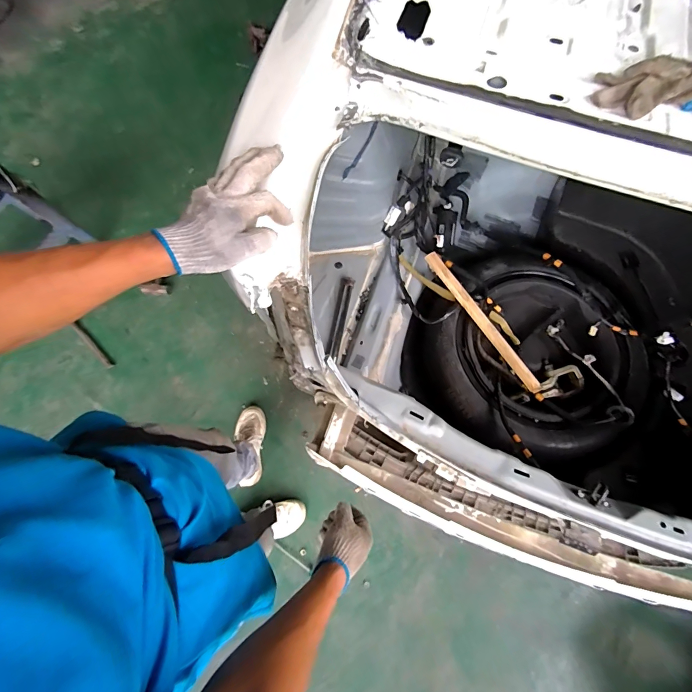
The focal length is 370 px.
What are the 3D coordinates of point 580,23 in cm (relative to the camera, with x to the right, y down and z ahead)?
(31.5, -43.4, 49.6)

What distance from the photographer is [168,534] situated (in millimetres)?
367

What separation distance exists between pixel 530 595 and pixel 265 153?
155.3 centimetres

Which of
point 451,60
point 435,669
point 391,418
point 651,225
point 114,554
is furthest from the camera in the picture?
point 435,669

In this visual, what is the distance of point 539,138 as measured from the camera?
1.410 feet

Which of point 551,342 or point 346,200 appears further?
point 551,342

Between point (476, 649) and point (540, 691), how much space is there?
197 mm

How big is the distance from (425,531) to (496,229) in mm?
1065

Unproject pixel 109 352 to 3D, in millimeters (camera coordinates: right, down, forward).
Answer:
(-962, 25, 1503)

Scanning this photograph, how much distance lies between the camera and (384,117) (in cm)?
47.5

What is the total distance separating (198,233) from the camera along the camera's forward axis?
1.324 ft

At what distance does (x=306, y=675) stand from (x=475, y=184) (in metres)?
1.28

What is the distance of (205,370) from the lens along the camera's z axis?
4.793 ft

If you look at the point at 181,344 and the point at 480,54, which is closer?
the point at 480,54

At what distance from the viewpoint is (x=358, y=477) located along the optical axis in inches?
33.00

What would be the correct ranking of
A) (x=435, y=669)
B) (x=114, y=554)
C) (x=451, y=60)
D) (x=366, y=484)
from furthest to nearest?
(x=435, y=669) → (x=366, y=484) → (x=451, y=60) → (x=114, y=554)

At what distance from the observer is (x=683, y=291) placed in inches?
43.46

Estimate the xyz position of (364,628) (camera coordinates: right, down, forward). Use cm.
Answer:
(5.9, 89.2, 116.4)

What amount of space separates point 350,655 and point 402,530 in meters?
0.39

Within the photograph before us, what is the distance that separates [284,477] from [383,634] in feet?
1.88

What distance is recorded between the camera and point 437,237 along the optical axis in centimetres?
102.0

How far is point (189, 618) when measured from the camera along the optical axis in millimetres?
365

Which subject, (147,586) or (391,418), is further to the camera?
(391,418)
